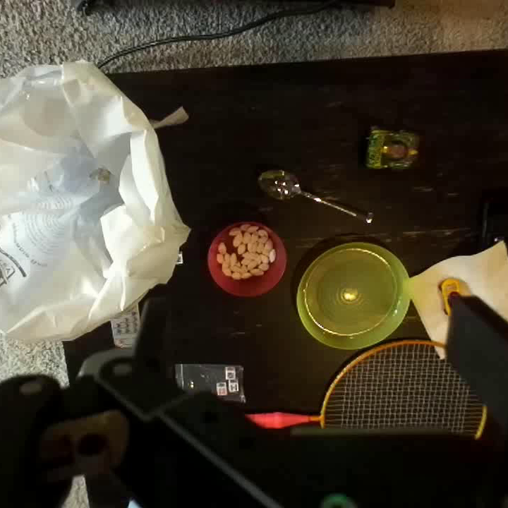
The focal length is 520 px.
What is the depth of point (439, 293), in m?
0.85
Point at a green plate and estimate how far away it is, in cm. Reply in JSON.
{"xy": [353, 281], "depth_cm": 84.9}
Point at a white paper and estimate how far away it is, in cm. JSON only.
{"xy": [493, 279], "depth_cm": 84.7}
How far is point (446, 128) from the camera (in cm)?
78.1
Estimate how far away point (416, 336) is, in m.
0.88
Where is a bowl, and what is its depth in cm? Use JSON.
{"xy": [248, 288], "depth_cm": 85.0}
